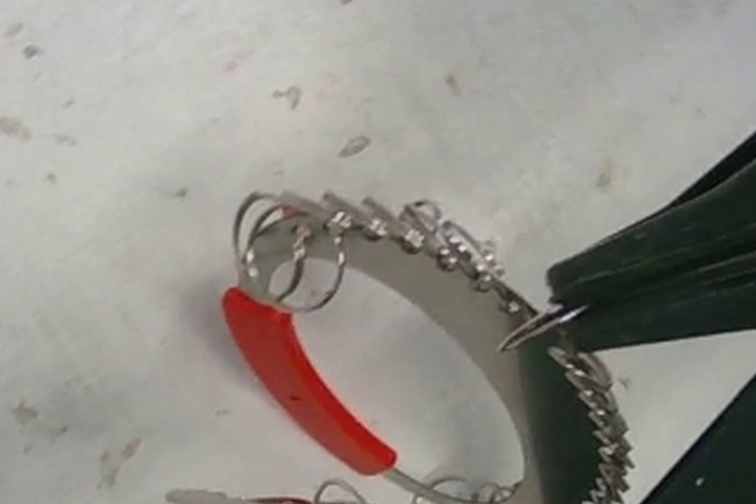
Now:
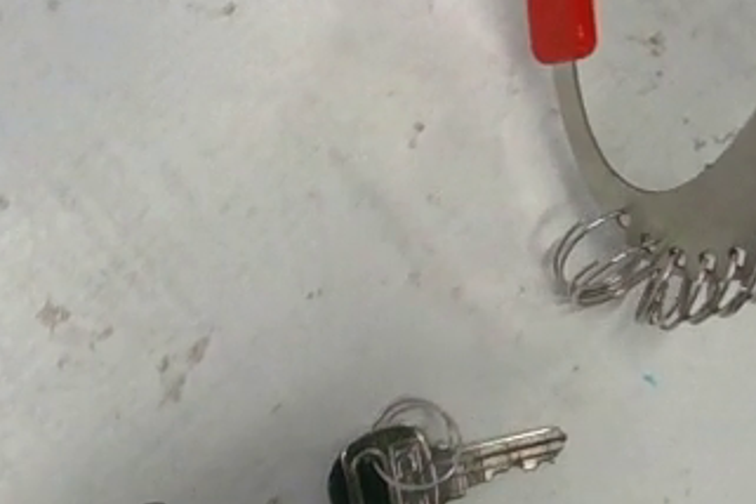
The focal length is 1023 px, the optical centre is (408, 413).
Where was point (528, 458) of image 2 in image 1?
out of view
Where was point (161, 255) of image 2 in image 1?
[111, 374]
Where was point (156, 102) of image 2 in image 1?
[120, 258]
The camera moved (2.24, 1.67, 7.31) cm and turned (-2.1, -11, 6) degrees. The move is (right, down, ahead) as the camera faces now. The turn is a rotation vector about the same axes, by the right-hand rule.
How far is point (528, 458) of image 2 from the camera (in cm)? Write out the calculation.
Same point in image 1: out of view, so can't triangulate
Depth by eye: about 22.7 cm
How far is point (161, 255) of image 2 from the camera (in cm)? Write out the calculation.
Same point in image 1: (111, 374)
Lens distortion: small
Without the rotation = (111, 374) rotated by (2.1, 11, -6) degrees = (310, 359)
Disparity in x = 310 - 161 = 149 px
Pixels from centre = 310 - 408 = -98 px
Depth = (focal length * move right - pixels from centre * move ahead) / disparity = (1023 * 2.24 - (-98) * 7.31) / 149 = (2291.52 - (-716.38)) / 149 = 3007.9 / 149 = 20.2 cm
